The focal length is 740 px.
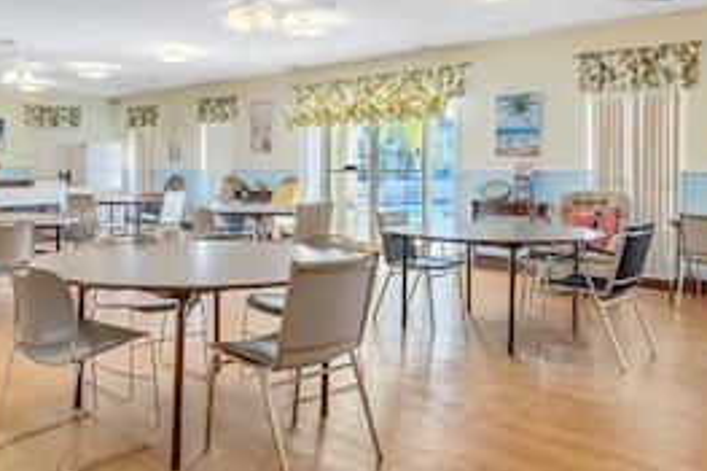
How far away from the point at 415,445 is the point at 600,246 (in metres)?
3.32

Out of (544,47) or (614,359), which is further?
(544,47)

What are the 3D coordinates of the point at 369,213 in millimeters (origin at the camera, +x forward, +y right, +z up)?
(9833, 189, 316)

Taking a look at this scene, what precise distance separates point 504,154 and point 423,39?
1541 mm

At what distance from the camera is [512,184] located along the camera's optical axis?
8115 mm

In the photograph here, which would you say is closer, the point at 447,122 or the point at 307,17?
the point at 307,17

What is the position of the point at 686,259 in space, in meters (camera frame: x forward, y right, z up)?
(6.45, 2.78, -0.18)

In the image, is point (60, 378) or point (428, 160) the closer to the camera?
point (60, 378)

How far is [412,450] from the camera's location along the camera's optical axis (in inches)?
120

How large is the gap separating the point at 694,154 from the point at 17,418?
19.5ft

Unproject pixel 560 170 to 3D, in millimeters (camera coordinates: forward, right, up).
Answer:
(7749, 2108, 692)

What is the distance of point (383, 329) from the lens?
5.18 meters

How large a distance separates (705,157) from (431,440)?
15.7 ft

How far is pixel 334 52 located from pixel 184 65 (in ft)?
7.73

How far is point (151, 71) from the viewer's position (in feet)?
34.4

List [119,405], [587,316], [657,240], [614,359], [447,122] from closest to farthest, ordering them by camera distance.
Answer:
[119,405]
[614,359]
[587,316]
[657,240]
[447,122]

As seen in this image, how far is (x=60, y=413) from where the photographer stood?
11.1ft

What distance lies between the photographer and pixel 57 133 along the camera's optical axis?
43.5 ft

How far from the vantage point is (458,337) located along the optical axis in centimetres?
498

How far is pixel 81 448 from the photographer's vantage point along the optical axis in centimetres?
300

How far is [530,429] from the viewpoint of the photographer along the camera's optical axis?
130 inches

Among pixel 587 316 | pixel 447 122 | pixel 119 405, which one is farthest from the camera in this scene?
pixel 447 122

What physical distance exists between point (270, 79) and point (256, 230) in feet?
13.0
